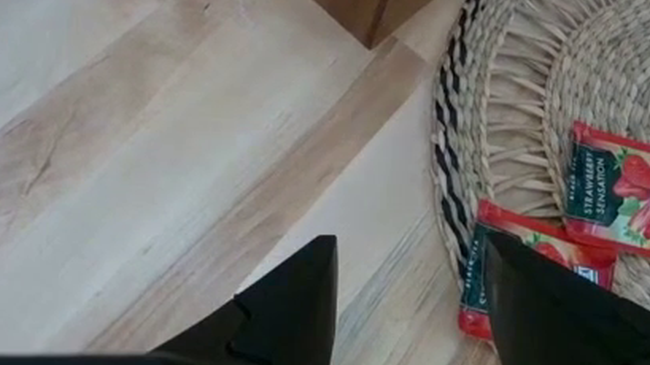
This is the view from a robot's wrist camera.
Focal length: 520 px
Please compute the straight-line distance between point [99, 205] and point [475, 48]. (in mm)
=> 210 mm.
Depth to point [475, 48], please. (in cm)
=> 28.5 cm.
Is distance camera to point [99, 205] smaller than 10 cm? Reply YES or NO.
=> NO.
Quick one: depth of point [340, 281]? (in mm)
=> 238 mm.
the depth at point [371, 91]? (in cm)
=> 27.2 cm.
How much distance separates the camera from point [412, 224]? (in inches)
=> 9.9 in.
